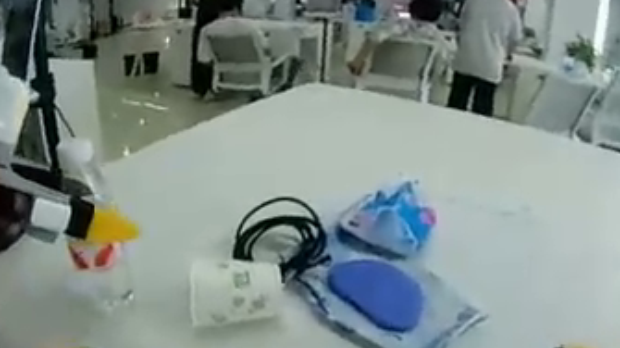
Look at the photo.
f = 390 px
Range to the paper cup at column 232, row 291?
327 mm

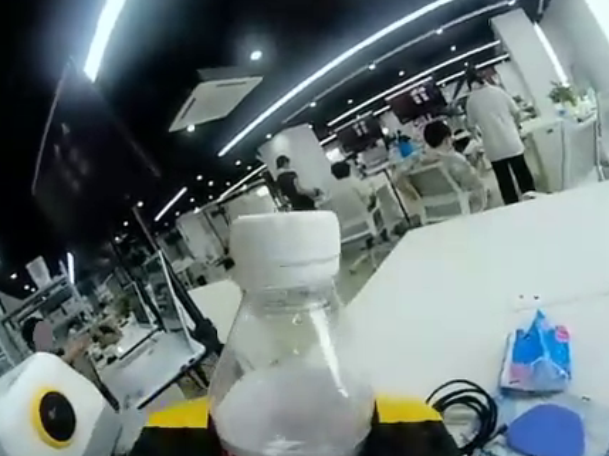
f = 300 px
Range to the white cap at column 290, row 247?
78 mm

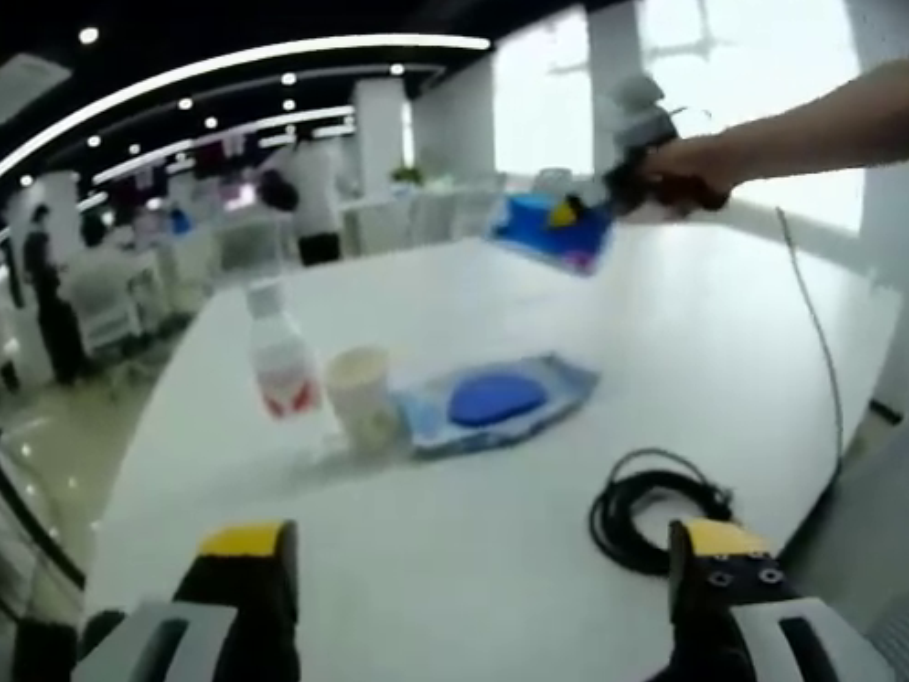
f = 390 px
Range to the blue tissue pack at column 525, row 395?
419 mm

